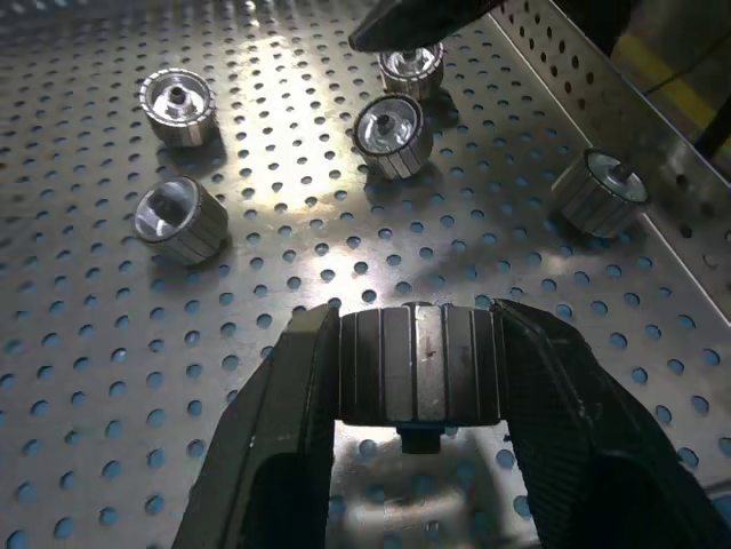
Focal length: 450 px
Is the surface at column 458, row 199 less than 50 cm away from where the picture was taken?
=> Yes
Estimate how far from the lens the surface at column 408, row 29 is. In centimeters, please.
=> Approximately 14.6 cm
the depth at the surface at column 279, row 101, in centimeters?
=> Approximately 27.6 cm
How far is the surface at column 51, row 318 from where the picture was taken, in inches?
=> Approximately 8.0 in
